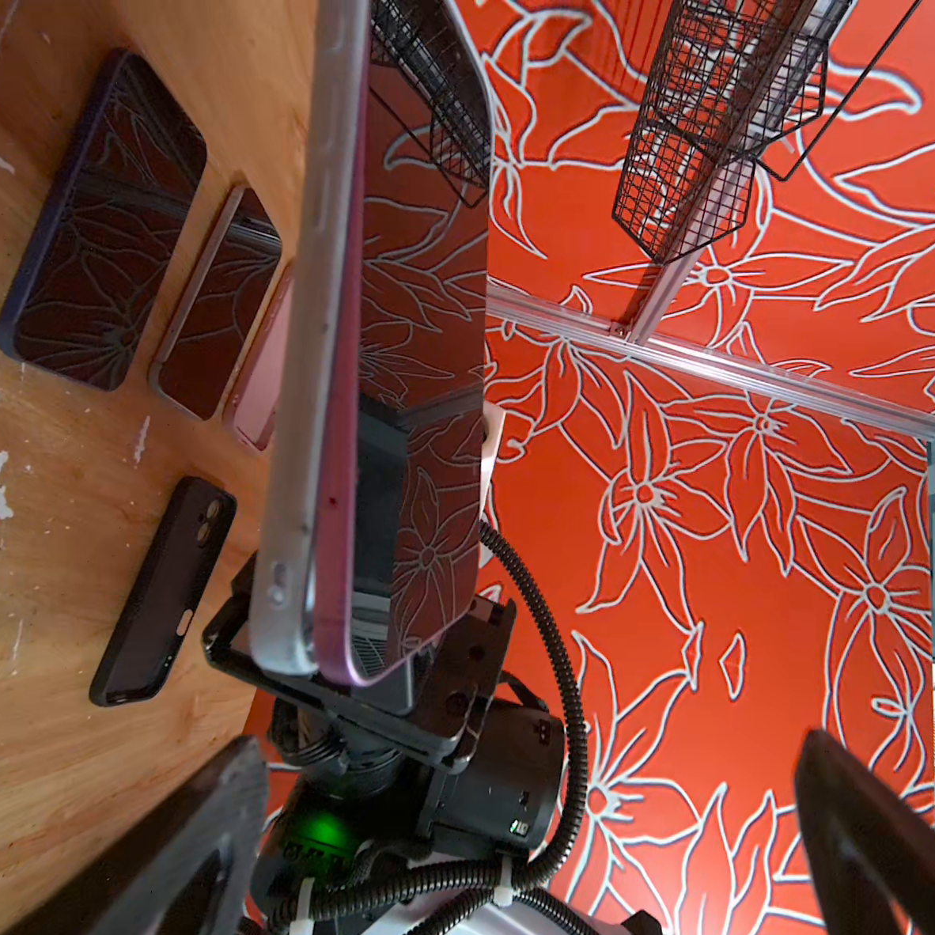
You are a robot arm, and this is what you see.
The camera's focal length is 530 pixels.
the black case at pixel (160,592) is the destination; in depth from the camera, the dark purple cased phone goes farther
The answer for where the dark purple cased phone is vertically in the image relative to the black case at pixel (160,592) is up.
